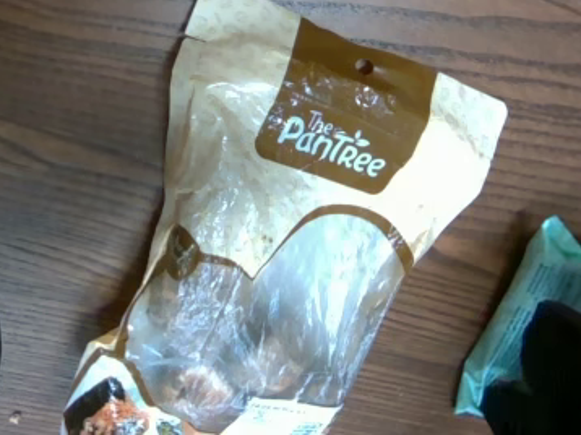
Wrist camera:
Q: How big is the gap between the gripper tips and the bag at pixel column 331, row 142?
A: The gap is 0.140 m.
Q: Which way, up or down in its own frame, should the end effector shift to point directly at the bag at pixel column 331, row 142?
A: It's down in the gripper's frame.
